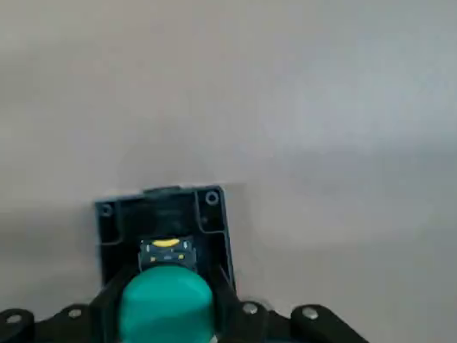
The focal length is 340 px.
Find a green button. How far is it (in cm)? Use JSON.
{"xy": [167, 314], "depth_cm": 12.8}
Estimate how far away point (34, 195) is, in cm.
21.3
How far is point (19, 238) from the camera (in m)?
0.212
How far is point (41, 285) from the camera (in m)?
0.210
